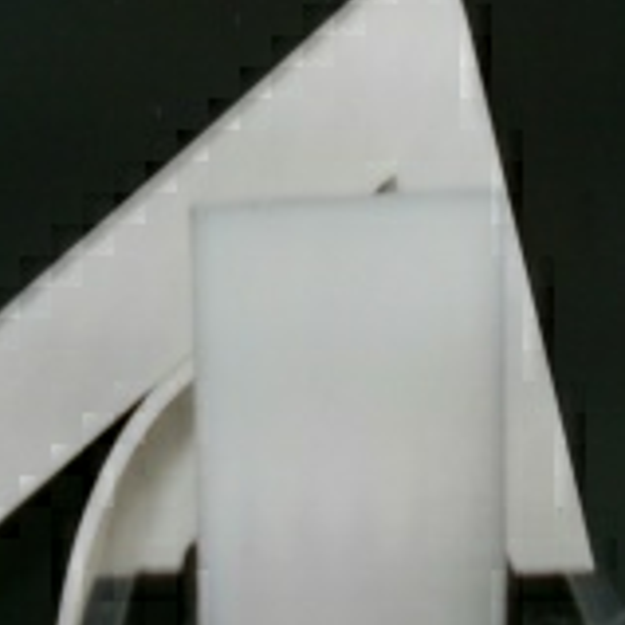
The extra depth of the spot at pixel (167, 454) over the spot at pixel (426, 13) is 3.2 centimeters.
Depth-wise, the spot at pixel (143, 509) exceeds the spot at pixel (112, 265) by 3.3 centimeters.
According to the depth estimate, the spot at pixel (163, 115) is 14.9 centimeters from the camera.
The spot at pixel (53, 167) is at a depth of 14.9 centimeters.
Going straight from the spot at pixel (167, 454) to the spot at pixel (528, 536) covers 8.6 centimeters.
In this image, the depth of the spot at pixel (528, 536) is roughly 14.0 centimeters.
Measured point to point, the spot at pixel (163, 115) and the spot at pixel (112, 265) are 3.3 centimeters apart.
